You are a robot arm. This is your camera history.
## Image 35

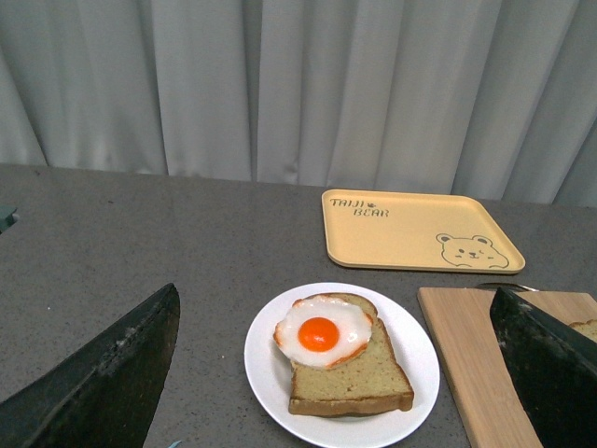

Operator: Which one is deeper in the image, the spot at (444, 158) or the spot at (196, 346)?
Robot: The more distant is the spot at (444, 158).
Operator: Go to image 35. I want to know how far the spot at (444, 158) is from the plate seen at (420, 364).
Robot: ~46.6 centimeters
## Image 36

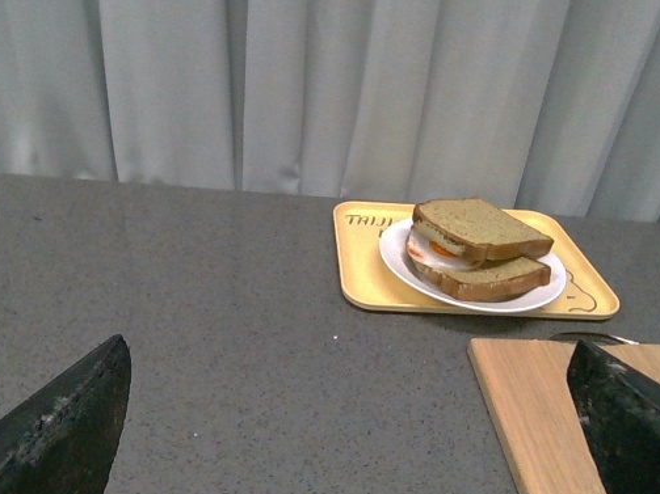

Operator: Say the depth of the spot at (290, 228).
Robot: The spot at (290, 228) sits about 68.6 centimeters away.
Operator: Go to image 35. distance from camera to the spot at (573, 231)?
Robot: Close to 68.0 centimeters.
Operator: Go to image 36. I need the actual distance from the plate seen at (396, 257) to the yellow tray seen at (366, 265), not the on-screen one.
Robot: They're about 4.5 centimeters apart.
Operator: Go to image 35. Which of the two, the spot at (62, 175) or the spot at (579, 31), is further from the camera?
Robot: The spot at (62, 175).
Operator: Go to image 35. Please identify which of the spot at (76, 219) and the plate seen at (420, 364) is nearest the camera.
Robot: Closer: the plate seen at (420, 364)
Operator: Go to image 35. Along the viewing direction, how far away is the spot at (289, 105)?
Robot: It's about 66.6 centimeters away.
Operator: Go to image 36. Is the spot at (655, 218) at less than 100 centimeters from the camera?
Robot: yep
